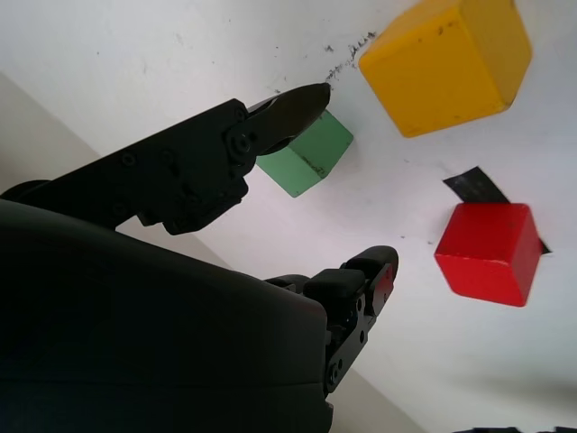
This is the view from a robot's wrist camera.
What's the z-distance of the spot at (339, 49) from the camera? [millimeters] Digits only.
216

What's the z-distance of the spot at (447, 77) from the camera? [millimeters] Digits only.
137

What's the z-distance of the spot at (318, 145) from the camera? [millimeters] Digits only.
246

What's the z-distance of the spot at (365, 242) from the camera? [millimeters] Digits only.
368

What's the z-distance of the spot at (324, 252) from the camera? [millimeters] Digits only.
442

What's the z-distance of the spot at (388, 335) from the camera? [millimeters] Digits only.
529

